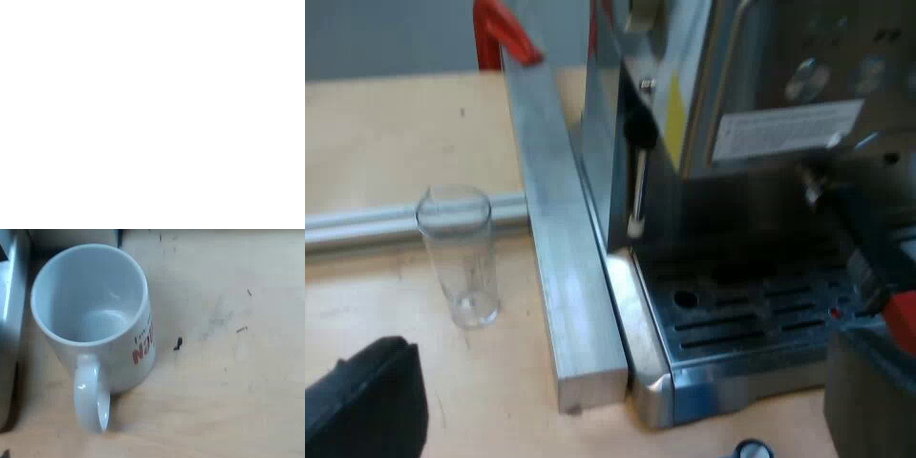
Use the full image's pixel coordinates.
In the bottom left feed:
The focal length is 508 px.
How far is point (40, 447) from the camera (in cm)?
40.8
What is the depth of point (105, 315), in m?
0.43
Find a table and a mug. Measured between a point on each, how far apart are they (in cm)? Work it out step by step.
Table: at (252, 404), depth ≈ 40.8 cm
Mug: at (93, 312), depth ≈ 42.9 cm
Offset in the image plane ≈ 14.9 cm
Depth offset = 42.9 − 40.8 = 2.1 cm
Total distance = √(offset in the image plane² + depth offset²) = √(14.9² + 2.1²) = 15.0 cm
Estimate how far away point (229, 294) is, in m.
0.45
